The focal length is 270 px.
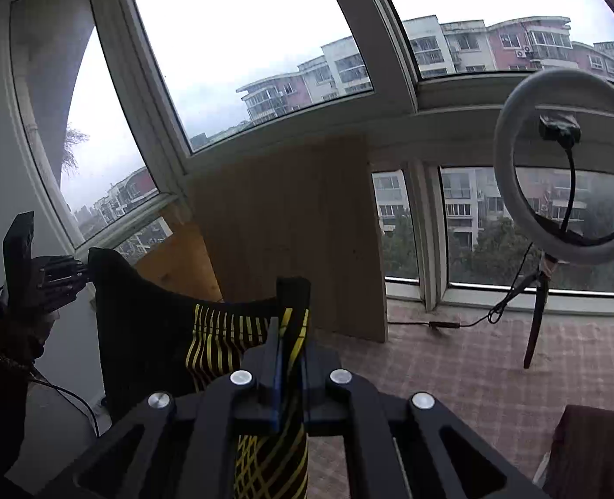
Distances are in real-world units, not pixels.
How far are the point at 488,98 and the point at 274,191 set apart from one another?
421mm

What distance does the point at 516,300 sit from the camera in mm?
423

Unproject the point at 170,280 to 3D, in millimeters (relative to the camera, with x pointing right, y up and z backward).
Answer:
(-425, -96, -754)

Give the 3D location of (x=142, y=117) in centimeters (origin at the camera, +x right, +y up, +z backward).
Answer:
(-51.4, 42.2, -65.3)

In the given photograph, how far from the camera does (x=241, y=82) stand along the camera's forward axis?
49.8cm

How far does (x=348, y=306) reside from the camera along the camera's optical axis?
506mm

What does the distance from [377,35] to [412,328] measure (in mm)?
533

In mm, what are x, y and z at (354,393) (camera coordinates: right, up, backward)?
(15, -43, -72)

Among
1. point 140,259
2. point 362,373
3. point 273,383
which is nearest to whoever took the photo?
point 273,383

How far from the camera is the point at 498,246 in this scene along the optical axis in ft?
1.402

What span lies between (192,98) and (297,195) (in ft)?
1.437

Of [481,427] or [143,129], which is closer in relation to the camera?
[481,427]

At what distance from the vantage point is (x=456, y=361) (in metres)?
0.399

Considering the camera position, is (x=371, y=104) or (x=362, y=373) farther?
(x=362, y=373)

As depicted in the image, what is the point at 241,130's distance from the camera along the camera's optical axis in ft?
1.888

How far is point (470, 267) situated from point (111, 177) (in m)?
1.000

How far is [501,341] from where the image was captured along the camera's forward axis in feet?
1.260

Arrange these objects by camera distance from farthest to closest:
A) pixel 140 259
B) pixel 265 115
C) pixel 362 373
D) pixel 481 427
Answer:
pixel 140 259, pixel 265 115, pixel 362 373, pixel 481 427

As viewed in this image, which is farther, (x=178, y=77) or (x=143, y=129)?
(x=143, y=129)

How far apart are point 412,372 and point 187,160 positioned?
2.508ft

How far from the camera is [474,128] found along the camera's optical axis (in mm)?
298

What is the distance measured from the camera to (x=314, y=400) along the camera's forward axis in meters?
0.075

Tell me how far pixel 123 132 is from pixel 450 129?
0.888 m
